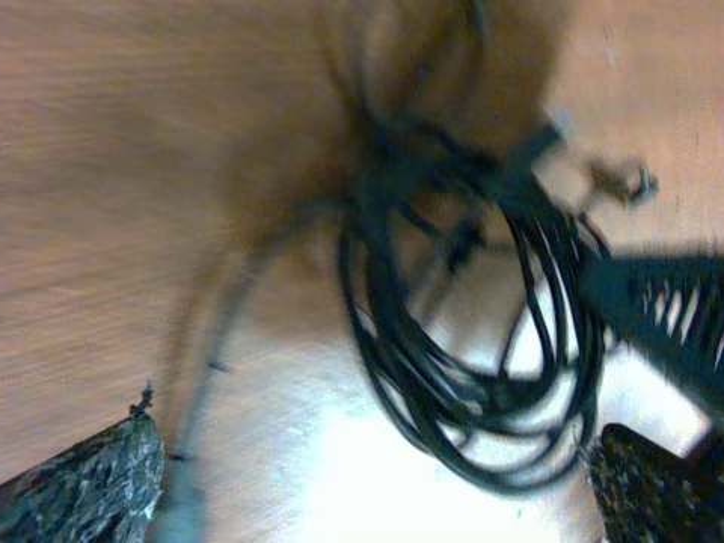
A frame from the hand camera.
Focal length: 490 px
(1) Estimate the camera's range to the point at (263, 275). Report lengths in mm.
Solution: Along the camera's viewing axis, the point at (263, 275) is 145 millimeters out.
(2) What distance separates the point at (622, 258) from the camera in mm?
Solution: The depth of the point at (622, 258) is 151 millimeters.
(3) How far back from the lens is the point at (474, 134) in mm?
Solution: Judging by eye, the point at (474, 134) is 183 millimeters from the camera.
